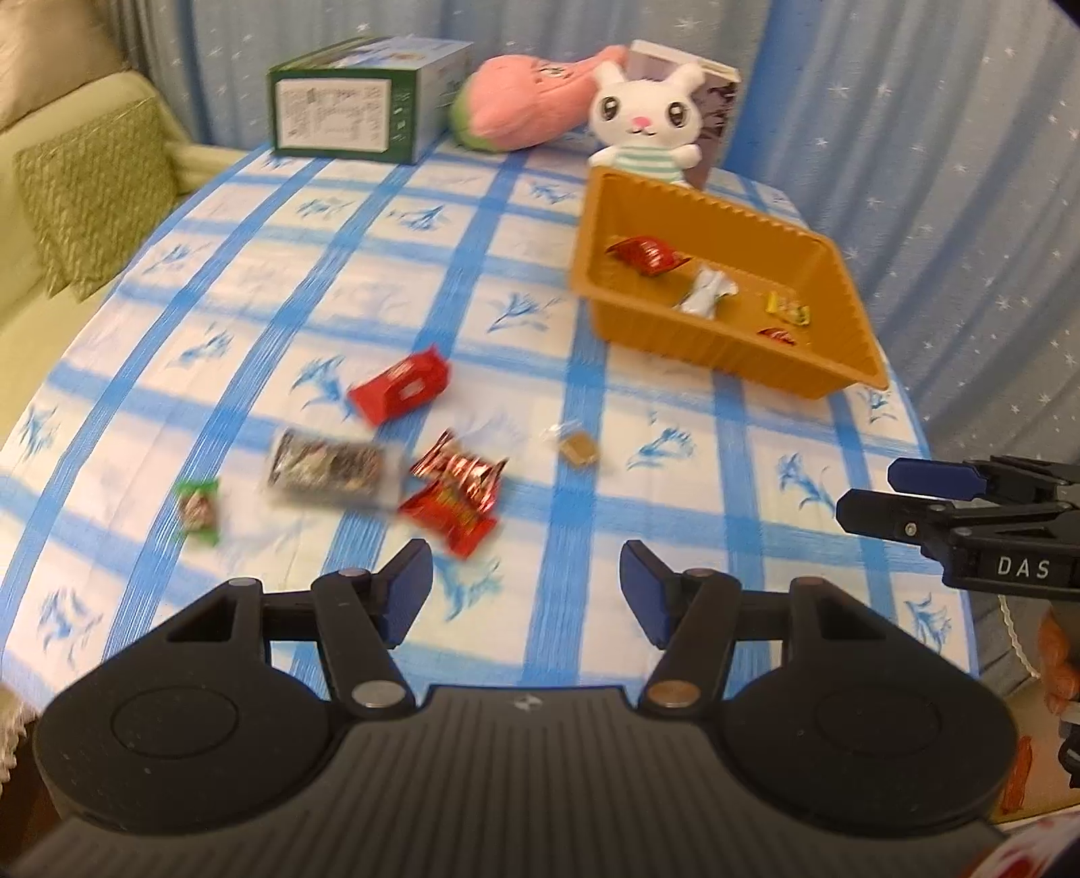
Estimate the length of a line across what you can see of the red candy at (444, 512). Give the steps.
True span: about 4.3 cm
Opposite edges: (419, 492), (479, 541)
Span in pixels = sqrt((479 - 419)^2 + (541 - 492)^2) = 77 px
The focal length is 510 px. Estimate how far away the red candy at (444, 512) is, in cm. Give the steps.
Depth = focal length * true span / span in pixels = 510 * 4.3 / 77 = 28.5 cm
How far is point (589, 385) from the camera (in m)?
0.37
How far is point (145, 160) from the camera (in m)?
0.81
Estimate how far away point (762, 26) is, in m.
0.51
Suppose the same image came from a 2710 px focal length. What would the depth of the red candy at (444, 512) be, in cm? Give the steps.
Depth = focal length * true span / span in pixels = 2710 * 4.3 / 77 = 151.3 cm
